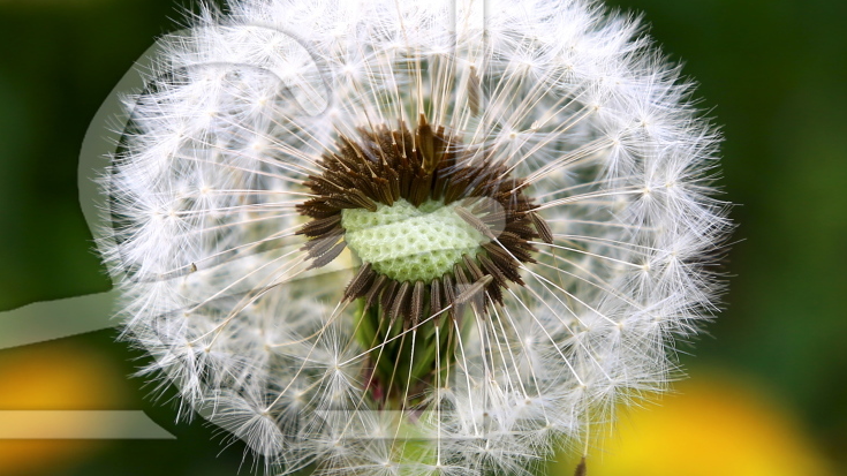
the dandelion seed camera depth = 0.182 metres
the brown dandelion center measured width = 0.016 metres
